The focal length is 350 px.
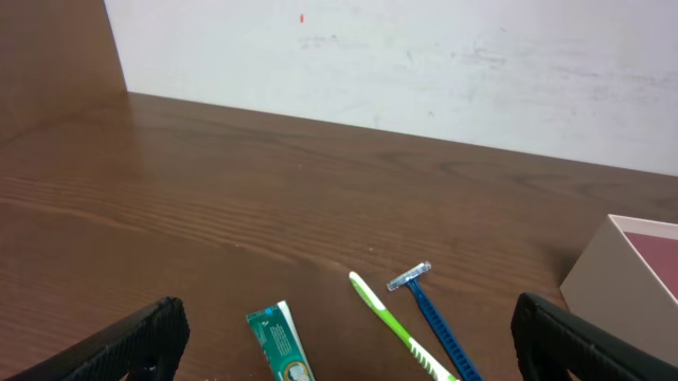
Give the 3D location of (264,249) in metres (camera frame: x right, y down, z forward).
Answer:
(-0.077, 0.058, 0.344)

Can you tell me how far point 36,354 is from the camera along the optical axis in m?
0.240

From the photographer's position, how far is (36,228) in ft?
1.124

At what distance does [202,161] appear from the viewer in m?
0.477

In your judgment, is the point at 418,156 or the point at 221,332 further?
the point at 418,156

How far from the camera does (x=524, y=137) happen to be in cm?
57.1

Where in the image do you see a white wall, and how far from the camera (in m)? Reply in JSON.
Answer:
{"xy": [424, 64], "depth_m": 0.539}

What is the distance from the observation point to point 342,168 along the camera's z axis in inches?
19.32

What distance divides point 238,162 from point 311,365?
31.2 centimetres

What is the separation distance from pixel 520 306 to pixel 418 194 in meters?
0.369

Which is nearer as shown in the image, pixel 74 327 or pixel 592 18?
pixel 74 327

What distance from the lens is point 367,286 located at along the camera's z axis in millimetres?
304

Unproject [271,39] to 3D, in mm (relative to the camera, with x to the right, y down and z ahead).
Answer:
(-115, -250, 564)

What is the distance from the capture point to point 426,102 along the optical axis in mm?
572

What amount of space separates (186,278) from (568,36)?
22.63 inches

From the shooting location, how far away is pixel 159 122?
57.0 cm

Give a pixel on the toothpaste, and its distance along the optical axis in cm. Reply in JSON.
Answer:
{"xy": [281, 341], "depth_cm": 24.8}

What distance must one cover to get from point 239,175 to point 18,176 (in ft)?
0.859

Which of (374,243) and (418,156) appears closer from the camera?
(374,243)
